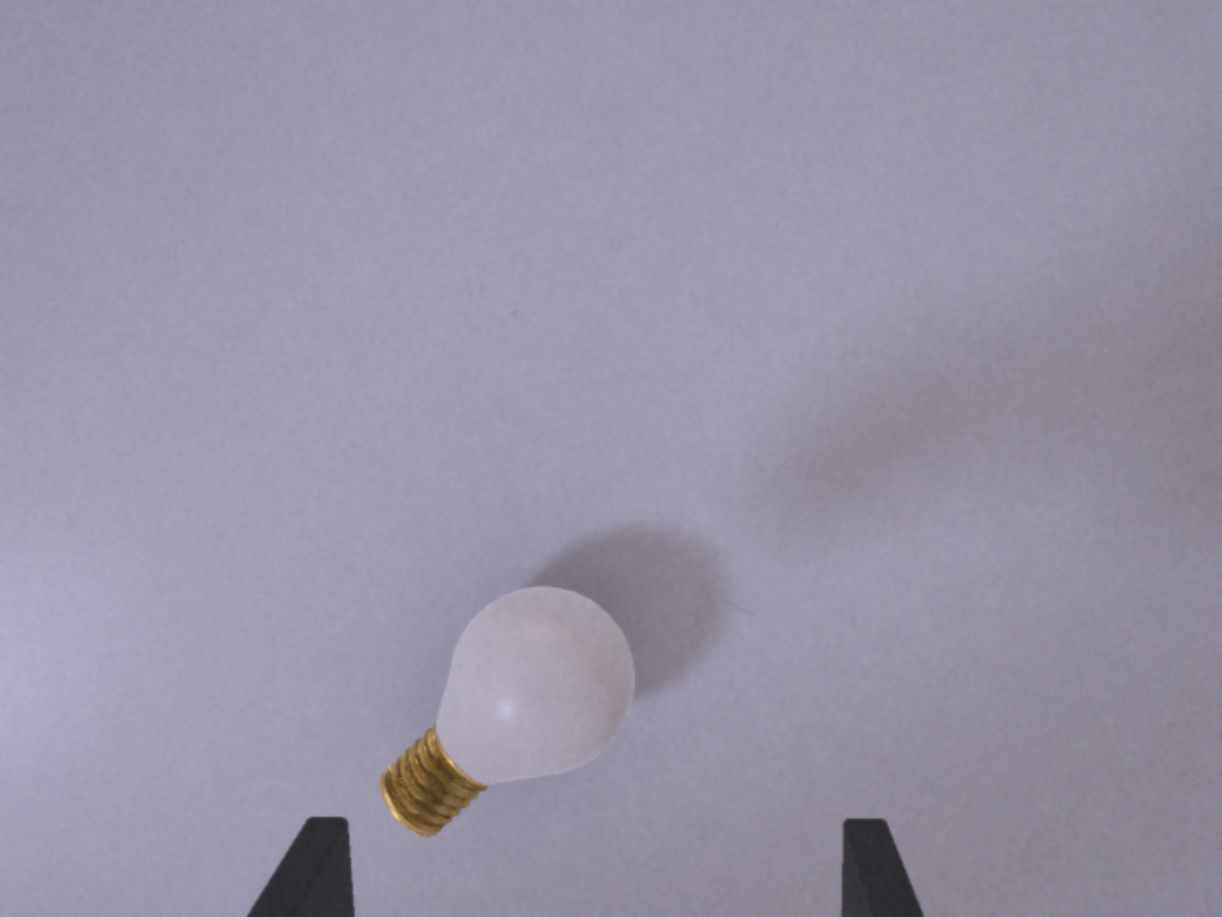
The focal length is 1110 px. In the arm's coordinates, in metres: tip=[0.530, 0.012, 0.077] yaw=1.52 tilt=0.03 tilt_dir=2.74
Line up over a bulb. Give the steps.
Bulb: at (516, 705)
Where the gripper would land: (609, 709)
Error right in the picture ≈ -0.017 m
Error up in the picture ≈ 0.004 m
Picture right, in the arm's axes = (cos(yaw), sin(yaw)) = (cos(1.52), sin(1.52)) = (0.051, 0.999)
Picture up, in the arm's axes = (-sin(yaw), cos(yaw)) = (-0.999, 0.051)
Move = error right × picture right + error up × picture up = -0.017 × (0.051, 0.999) + 0.004 × (-0.999, 0.051) = (-0.005, -0.017) m
Goal = tip + move = (0.530, 0.012) + (-0.005, -0.017) = (0.525, -0.005) m
Distance to move = √((-0.005)² + (-0.017)²) = 0.018 m
Lined up before moving (within 0.02 m)? 0.018 < 0.02, so yes
